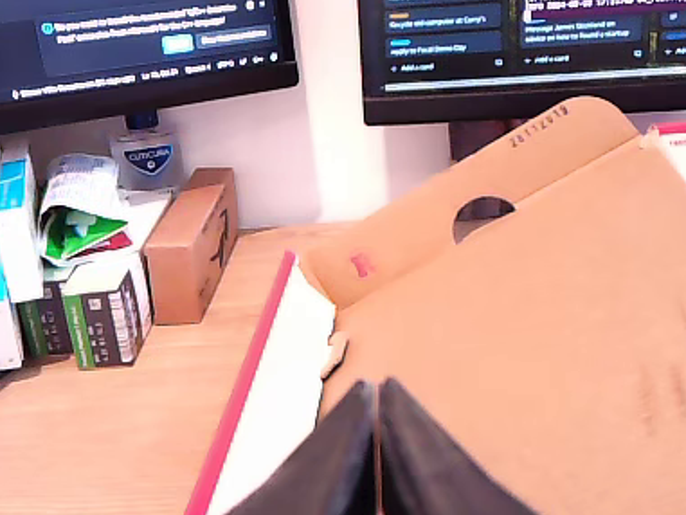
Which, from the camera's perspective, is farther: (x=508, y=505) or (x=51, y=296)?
(x=51, y=296)

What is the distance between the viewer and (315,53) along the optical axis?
592mm

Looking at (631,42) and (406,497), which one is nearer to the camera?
(406,497)

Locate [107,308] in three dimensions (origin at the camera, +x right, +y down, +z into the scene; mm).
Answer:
(-136, 30, 475)

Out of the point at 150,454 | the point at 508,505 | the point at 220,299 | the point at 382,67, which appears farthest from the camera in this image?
the point at 220,299

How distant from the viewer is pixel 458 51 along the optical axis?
0.486 m

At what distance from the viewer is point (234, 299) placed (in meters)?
0.571

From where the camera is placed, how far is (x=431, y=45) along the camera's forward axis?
1.599 feet

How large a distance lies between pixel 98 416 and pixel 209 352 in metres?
0.079

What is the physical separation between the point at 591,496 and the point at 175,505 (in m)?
0.204

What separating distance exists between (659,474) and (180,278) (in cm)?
33.6

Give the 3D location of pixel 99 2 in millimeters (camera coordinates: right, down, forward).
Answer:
(-146, -154, 489)

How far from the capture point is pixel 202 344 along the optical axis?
517 millimetres

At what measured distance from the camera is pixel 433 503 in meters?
0.091

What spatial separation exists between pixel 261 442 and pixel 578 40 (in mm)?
295

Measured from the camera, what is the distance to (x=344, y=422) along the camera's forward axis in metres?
0.114

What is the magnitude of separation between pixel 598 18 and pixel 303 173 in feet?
0.829

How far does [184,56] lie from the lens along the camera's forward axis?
519 mm

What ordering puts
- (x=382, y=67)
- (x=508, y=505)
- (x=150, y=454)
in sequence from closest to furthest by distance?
(x=508, y=505) → (x=150, y=454) → (x=382, y=67)

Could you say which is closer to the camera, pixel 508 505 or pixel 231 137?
pixel 508 505

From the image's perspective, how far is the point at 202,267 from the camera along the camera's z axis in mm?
528

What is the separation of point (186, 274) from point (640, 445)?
32.1 cm

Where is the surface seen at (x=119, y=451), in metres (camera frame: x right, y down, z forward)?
(-0.115, 0.100, 0.427)
